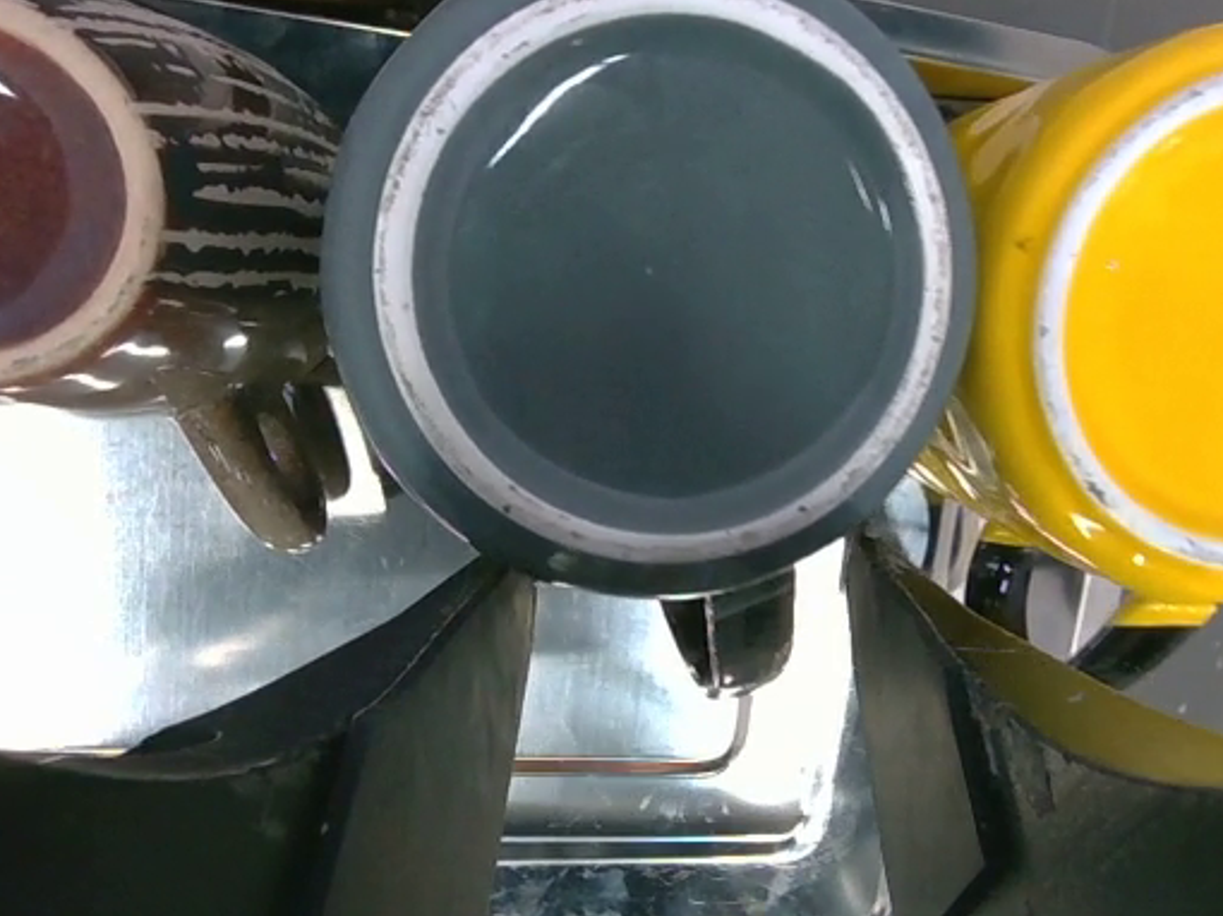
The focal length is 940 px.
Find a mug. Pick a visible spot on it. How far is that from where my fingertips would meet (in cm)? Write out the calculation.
Where the fingertips would meet: pixel (687, 563), depth ≈ 14.9 cm
Mug: pixel (1193, 411), depth ≈ 12.7 cm
Forward = object depth − fingertip depth = 12.7 − 14.9 = -2.2 cm
Right of the fingertips ≈ 6.9 cm
Down from the fingertips ≈ -2.3 cm
Distance = √(forward² + right² + down²) = √((-2.2)² + 6.9² + (-2.3)²) = 7.6 cm
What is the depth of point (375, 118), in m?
0.105
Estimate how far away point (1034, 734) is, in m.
0.074
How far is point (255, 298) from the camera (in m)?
0.121
